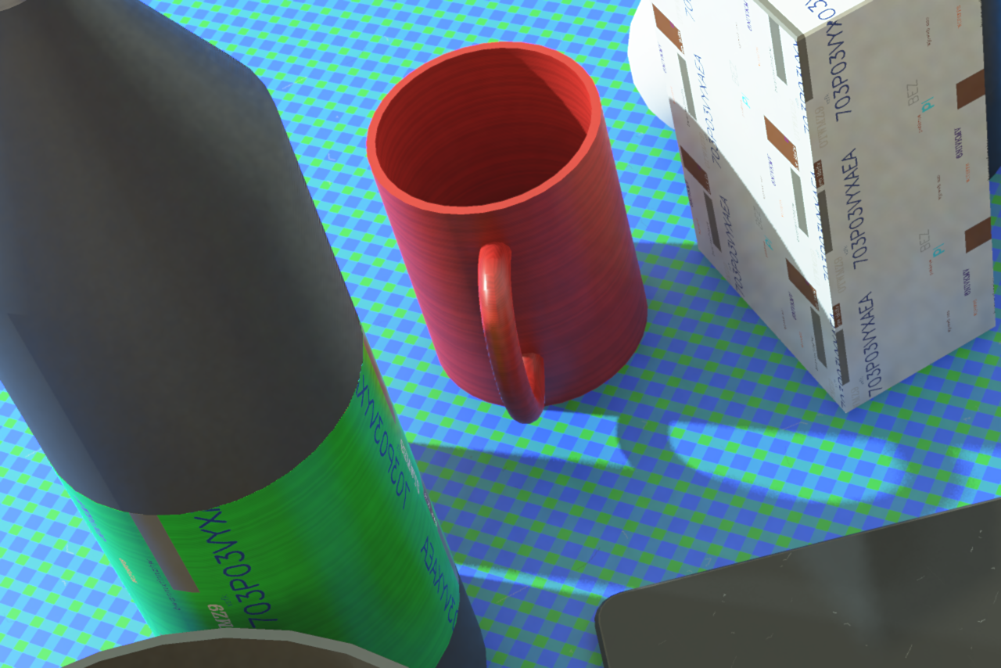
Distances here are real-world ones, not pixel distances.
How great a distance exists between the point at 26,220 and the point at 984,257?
0.34 m

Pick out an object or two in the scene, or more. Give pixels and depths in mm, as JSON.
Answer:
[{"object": "mug", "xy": [518, 245], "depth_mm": 674}]

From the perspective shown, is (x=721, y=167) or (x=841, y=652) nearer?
(x=841, y=652)

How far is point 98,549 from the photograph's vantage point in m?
0.73

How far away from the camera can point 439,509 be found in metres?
0.72

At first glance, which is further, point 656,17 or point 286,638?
point 656,17

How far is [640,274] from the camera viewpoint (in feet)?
2.43

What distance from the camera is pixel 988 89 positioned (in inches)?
28.64

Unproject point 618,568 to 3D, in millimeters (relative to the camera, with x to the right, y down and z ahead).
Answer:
(37, 74, 687)

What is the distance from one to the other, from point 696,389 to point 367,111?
19.7 cm

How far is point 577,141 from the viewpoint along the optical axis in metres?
0.73

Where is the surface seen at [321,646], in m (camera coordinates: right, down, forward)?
(-0.046, 0.079, 0.552)

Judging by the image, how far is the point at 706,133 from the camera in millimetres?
691

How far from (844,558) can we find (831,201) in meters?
0.11

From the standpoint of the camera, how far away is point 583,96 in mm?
698

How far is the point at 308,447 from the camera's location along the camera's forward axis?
1.765ft

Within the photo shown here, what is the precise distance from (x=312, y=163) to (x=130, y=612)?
20.3 centimetres
